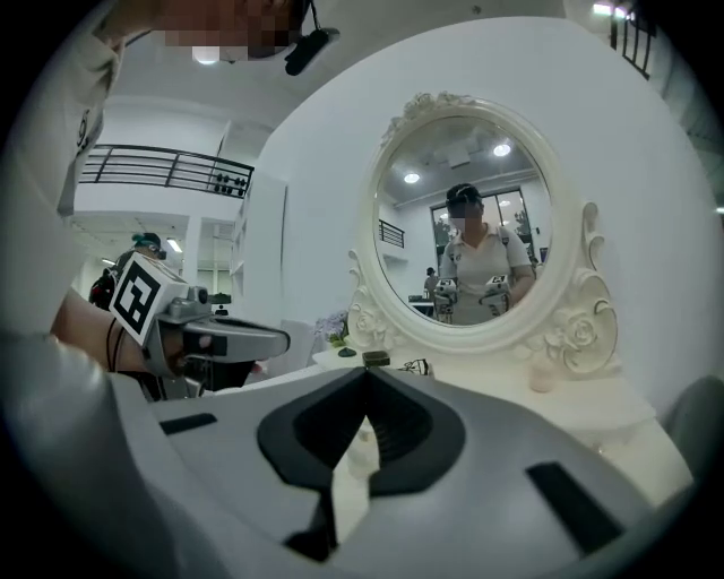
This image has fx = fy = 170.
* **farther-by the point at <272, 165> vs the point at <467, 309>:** 48.6 in.
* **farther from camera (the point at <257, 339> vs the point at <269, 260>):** The point at <269, 260>.
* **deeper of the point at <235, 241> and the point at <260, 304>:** The point at <235, 241>.
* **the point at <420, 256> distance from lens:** 16.9 in.
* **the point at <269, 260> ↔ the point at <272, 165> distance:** 55.5 in.
